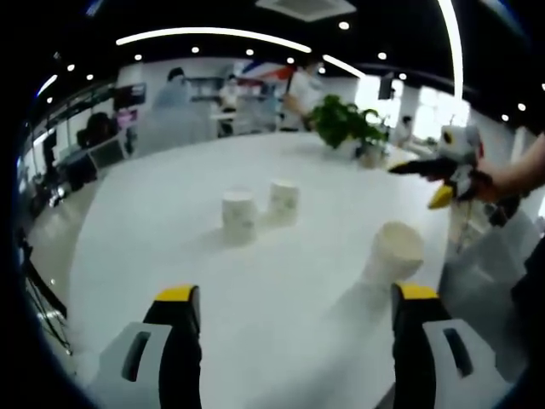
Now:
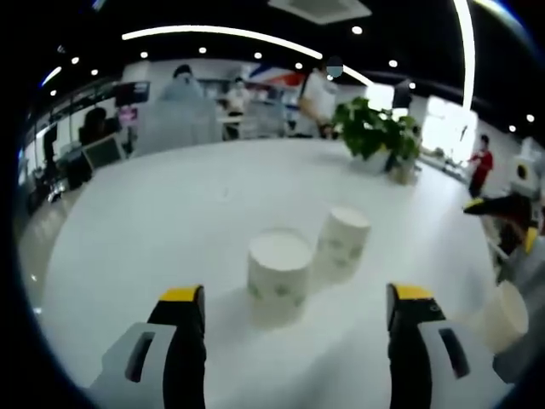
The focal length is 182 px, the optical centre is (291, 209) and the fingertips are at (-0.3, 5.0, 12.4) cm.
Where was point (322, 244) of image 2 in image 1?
[269, 201]
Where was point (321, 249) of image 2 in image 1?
[269, 204]
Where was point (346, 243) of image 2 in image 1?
[281, 197]
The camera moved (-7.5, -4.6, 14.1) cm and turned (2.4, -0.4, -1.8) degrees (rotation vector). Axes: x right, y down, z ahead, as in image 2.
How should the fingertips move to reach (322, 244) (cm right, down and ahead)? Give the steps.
Same point in image 1: (269, 201)
Lens distortion: small
Without the rotation = (269, 201) rotated by (-2.4, 0.4, 1.8) degrees = (270, 208)
Disparity in x = 270 - 322 = -52 px
Pixels from centre = 270 - 291 = -21 px
Depth = (focal length * move right - pixels from centre * move ahead) / disparity = (182 * (-7.5) - (-21) * 14.1) / (-52) = (-1365 - (-296.1)) / (-52) = -1068.9 / (-52) = 20.6 cm
Right of the camera: about 3.5 cm
Down from the camera: about 4.1 cm
From the fingertips = (right, down, depth) - fingertips = (3.5, 4.1, 20.6) - (-0.3, 5.0, 12.4) = (3.8, -0.9, 8.2) cm
Is that point where the fingertips would close? no
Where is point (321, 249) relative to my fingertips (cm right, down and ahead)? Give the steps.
Same point in image 1: (269, 204)
Lens distortion: small
Without the rotation = (269, 204) rotated by (-2.4, 0.4, 1.8) degrees = (270, 211)
Disparity in x = 270 - 321 = -51 px
Pixels from centre = 270 - 291 = -21 px
Depth = (focal length * move right - pixels from centre * move ahead) / disparity = (182 * (-7.5) - (-21) * 14.1) / (-51) = (-1365 - (-296.1)) / (-51) = -1068.9 / (-51) = 21.0 cm
Right of the camera = (x - centre x) * depth / focal length = (321 - 291) * 21.0 / 182 = 3.5 cm
Down from the camera = (y - centre y) * depth / focal length = (249 - 209) * 21.0 / 182 = 4.6 cm
From the fingertips = (right, down, depth) - fingertips = (3.5, 4.6, 21.0) - (-0.3, 5.0, 12.4) = (3.8, -0.4, 8.6) cm
Is that point where the fingertips would close? no
